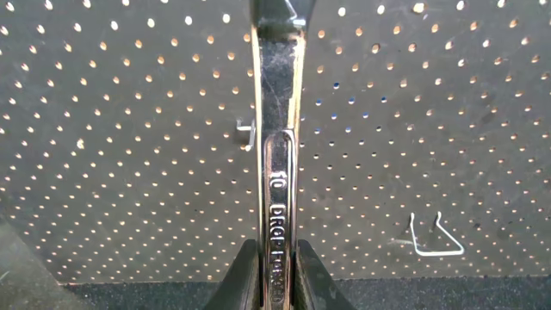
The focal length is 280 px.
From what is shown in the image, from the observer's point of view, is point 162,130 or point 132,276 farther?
point 132,276

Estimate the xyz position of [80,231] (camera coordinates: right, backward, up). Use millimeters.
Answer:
(-216, -315, -86)

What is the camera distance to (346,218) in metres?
0.296

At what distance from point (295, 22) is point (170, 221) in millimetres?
282

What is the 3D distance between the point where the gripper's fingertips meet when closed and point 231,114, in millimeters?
153

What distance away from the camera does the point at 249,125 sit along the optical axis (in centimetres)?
23.4

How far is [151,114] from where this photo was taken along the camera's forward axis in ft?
0.755

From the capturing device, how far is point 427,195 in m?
0.276

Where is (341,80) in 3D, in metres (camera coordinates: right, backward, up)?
(0.054, -0.211, 0.057)

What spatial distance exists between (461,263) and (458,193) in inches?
4.77

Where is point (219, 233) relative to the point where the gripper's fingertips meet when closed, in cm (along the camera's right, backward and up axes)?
(-5.7, -21.7, -5.2)

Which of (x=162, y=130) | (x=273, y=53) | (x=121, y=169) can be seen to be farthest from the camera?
(x=121, y=169)

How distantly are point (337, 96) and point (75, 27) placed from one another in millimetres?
194

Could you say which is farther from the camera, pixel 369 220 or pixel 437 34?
pixel 369 220

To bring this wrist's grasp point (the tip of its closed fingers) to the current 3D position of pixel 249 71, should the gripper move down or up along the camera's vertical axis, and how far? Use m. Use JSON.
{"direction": "up", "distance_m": 0.099}

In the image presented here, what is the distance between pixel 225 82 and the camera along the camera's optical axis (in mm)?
213

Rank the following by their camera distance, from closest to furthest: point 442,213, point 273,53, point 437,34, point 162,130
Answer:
1. point 273,53
2. point 437,34
3. point 162,130
4. point 442,213

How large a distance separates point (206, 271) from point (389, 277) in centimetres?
23.6

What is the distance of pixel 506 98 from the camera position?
0.217 meters

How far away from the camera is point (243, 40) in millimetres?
195

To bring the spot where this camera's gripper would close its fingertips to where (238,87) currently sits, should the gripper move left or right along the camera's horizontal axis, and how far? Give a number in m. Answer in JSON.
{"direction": "left", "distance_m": 0.025}

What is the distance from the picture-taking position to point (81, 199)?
0.940 ft

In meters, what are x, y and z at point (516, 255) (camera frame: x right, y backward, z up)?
(0.291, -0.326, -0.117)

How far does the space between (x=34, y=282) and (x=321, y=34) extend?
0.486 metres

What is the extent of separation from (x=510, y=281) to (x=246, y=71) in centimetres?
41.2

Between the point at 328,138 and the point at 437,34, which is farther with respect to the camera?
the point at 328,138

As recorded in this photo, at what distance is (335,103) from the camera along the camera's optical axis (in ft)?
0.728
